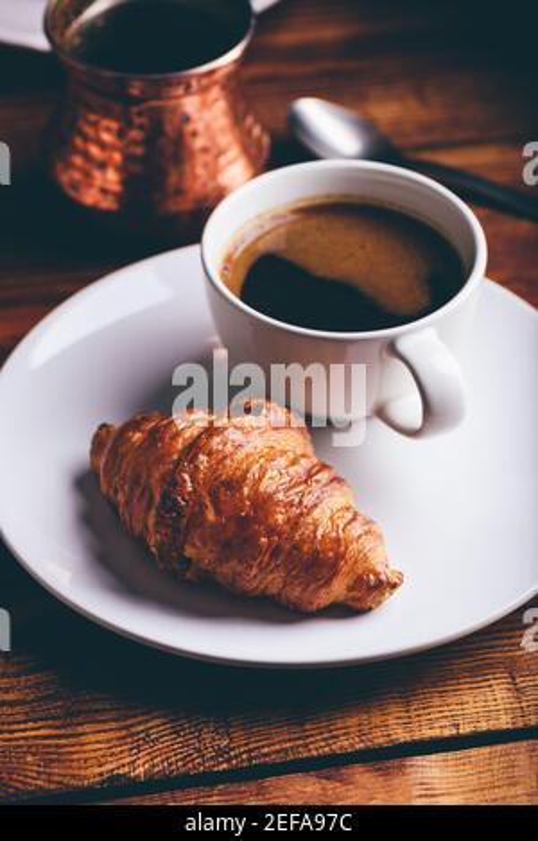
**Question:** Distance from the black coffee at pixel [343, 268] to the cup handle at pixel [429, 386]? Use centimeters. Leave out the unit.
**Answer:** 7.4

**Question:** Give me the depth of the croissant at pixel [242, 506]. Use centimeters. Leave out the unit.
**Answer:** 49.2

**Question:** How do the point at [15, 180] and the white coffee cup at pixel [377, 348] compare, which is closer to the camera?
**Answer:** white coffee cup at pixel [377, 348]

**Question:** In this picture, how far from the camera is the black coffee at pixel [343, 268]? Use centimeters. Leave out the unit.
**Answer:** 56.3

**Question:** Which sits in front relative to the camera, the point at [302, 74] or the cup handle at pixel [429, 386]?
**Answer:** cup handle at pixel [429, 386]

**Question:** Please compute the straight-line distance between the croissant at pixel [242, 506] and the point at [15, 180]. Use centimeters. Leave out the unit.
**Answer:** 22.1

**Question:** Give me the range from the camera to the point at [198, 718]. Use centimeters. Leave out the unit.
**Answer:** 49.1

